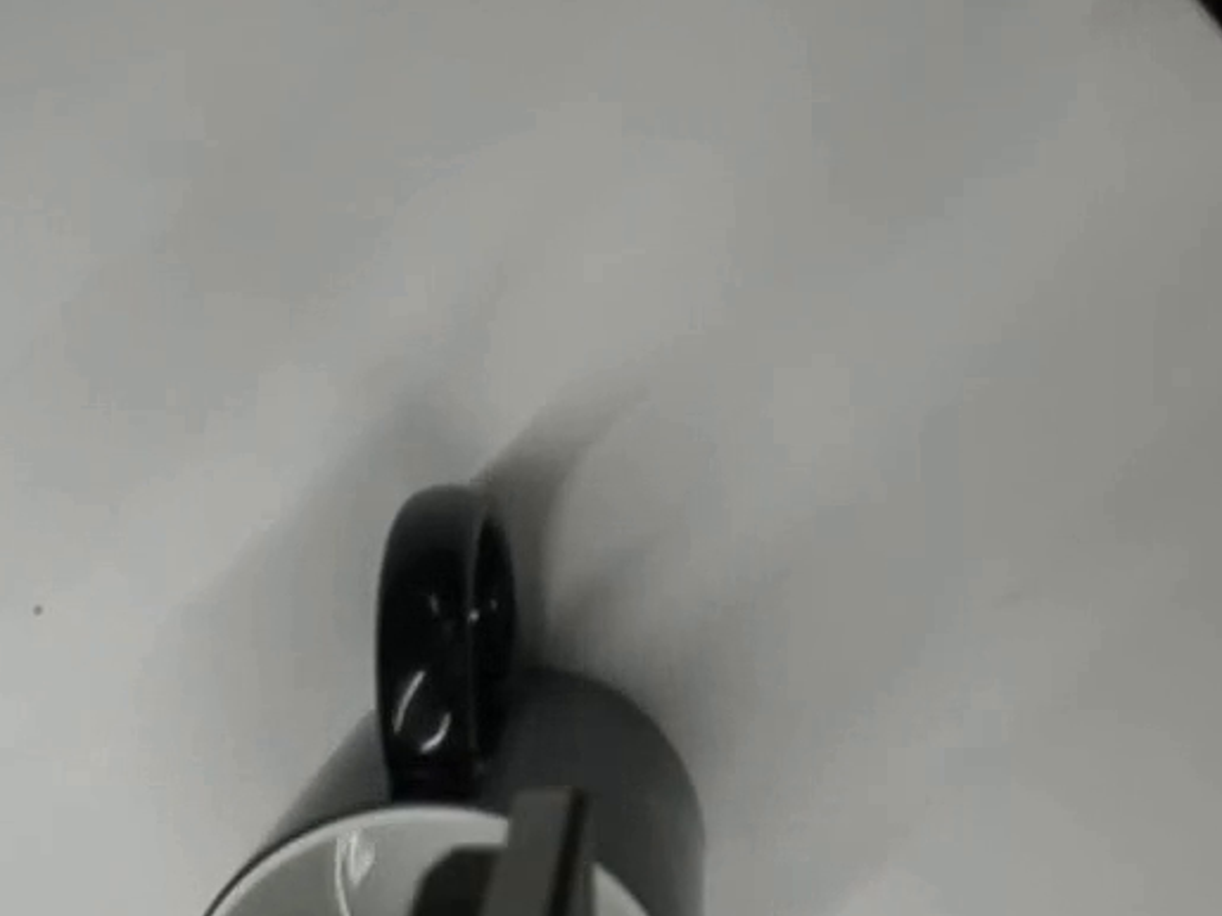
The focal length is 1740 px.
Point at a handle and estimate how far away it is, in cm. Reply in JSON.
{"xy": [444, 573], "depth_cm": 27.1}
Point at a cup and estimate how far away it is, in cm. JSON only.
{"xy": [499, 727], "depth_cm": 29.4}
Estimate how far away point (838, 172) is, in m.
0.334
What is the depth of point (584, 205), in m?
0.336
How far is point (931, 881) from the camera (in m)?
0.364
